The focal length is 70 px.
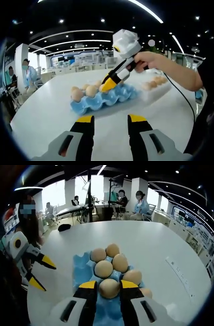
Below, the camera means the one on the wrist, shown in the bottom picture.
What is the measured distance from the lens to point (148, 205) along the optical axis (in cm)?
139.5

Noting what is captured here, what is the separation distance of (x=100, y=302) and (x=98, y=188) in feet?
14.92

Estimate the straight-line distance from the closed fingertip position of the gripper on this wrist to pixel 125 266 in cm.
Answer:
4.4

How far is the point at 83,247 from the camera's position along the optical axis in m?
0.27

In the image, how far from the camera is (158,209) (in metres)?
4.15

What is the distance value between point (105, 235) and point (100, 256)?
197mm

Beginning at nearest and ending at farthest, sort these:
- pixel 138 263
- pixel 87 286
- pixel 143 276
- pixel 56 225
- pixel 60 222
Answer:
pixel 87 286 < pixel 143 276 < pixel 138 263 < pixel 56 225 < pixel 60 222

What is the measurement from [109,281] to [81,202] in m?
0.71

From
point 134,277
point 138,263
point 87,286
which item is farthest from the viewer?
point 138,263

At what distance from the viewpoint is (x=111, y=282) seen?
0.11m

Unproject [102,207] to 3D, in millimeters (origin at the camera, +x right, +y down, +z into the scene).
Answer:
(-166, -1126, 1704)

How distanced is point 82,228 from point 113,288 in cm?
41.1

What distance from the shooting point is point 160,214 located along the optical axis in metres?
2.02

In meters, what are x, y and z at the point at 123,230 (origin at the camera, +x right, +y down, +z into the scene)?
(0.092, -0.106, 0.404)

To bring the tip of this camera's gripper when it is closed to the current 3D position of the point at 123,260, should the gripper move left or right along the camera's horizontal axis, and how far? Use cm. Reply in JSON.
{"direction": "right", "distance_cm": 2.5}

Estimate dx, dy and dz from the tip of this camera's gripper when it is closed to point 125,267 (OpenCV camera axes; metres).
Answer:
(0.030, -0.010, 0.029)

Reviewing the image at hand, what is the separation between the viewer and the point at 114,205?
167.5 centimetres

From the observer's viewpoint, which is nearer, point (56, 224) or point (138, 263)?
point (138, 263)

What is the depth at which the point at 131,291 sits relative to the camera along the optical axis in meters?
0.07

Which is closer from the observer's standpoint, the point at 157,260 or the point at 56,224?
the point at 157,260

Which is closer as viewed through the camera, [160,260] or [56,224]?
[160,260]

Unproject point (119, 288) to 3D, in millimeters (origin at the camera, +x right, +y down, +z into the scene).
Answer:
(19, 70, 106)

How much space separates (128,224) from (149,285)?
44.7cm

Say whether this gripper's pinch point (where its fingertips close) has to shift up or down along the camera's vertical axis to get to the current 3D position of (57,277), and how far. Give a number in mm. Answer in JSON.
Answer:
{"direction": "down", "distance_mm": 35}

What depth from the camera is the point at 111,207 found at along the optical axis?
1.73 meters

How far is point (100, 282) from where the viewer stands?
0.429 feet

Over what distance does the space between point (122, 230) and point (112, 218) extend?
2053mm
